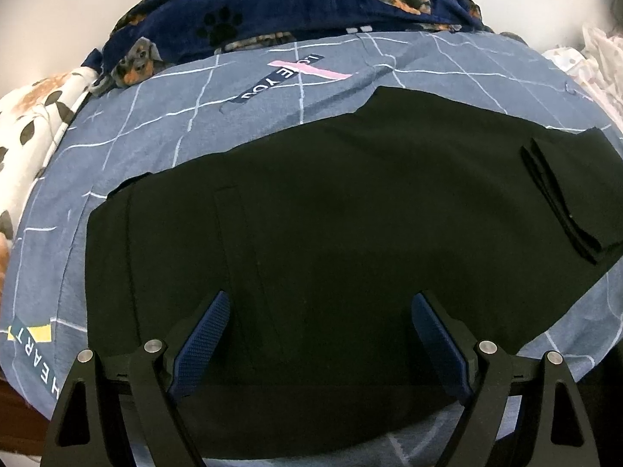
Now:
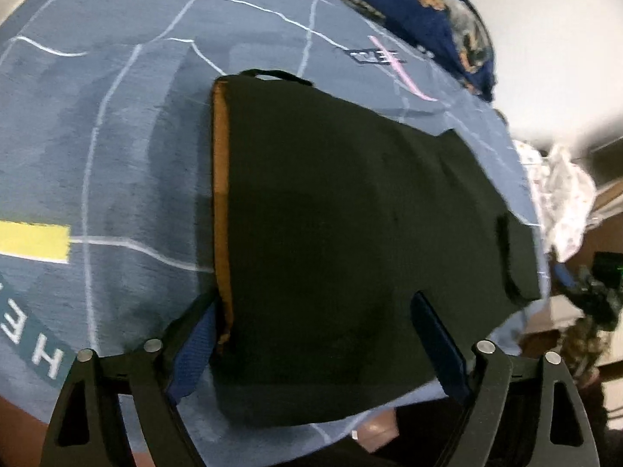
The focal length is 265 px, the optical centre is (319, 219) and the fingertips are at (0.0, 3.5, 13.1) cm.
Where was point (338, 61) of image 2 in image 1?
[225, 114]
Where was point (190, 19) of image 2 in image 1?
[107, 167]
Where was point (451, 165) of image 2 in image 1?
[373, 130]
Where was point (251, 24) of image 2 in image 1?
[144, 141]
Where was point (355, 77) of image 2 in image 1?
[244, 115]
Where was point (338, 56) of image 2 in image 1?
[225, 109]
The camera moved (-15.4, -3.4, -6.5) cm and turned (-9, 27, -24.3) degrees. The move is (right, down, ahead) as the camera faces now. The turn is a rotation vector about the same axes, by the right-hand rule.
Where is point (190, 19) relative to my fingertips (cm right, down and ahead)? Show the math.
Match in image 1: (107, 167)
Lens distortion: too large to triangulate
Estimated depth ~ 14.3 cm
Right of the camera ~ -10.1 cm
Down from the camera ~ -15.6 cm
From the fingertips = (right, down, depth) - fingertips = (-10.1, -15.6, 14.3) - (0.0, 3.5, 13.1) = (-10.1, -19.1, 1.2) cm
Would the fingertips close on that exact spot? no
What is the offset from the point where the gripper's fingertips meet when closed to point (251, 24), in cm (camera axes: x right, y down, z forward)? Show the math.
Match in image 1: (144, 141)
Lens distortion: too large to triangulate
Estimated depth ~ 17.7 cm
Right of the camera ~ -5.9 cm
Down from the camera ~ -16.9 cm
From the fingertips = (right, down, depth) - fingertips = (-5.9, -16.9, 17.7) - (0.0, 3.5, 13.1) = (-5.9, -20.4, 4.6) cm
Would the fingertips close on that exact spot? no
